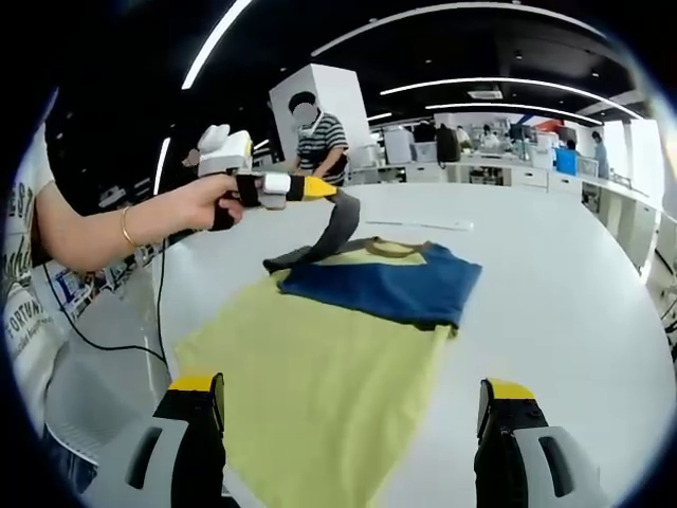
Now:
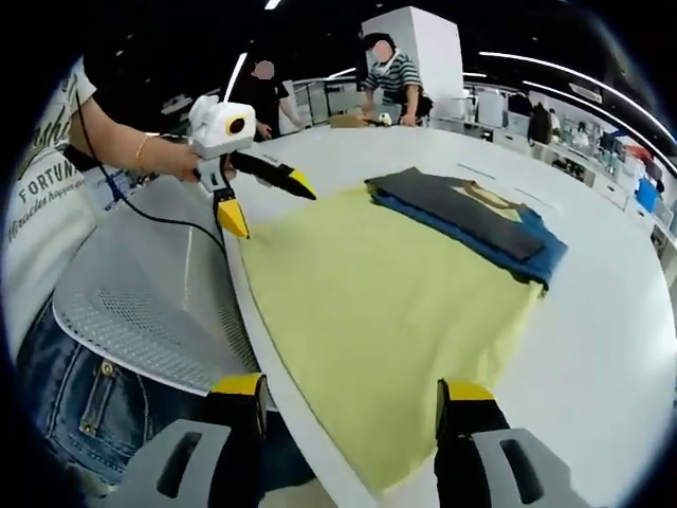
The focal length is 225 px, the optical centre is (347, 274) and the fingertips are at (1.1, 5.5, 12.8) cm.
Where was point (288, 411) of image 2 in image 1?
[235, 491]
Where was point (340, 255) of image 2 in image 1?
[250, 356]
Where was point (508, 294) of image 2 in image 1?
[412, 349]
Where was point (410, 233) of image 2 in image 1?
[312, 316]
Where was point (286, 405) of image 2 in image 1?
[232, 488]
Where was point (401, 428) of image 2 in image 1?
[326, 498]
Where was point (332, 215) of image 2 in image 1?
[243, 315]
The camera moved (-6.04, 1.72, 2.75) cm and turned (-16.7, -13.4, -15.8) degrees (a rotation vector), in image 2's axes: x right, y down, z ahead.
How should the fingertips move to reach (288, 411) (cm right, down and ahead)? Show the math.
Same point in image 1: (235, 491)
Lens distortion: too large to triangulate
Estimated depth ~ 14.0 cm
Right of the camera ~ -4.4 cm
Down from the camera ~ 10.1 cm
Offset = (right, down, depth) - fingertips = (-4.4, 10.1, 14.0) - (1.1, 5.5, 12.8) = (-5.5, 4.6, 1.2) cm
Between the fingers? no
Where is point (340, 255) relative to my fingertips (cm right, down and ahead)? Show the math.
Same point in image 1: (250, 356)
Lens distortion: too large to triangulate
Estimated depth ~ 25.8 cm
Right of the camera = (x - centre x) * depth / focal length = (340 - 347) * 25.8 / 225 = -0.8 cm
Down from the camera = (y - centre y) * depth / focal length = (255 - 274) * 25.8 / 225 = -2.2 cm
Offset = (right, down, depth) - fingertips = (-0.8, -2.2, 25.8) - (1.1, 5.5, 12.8) = (-1.9, -7.7, 13.0) cm
Between the fingers? no
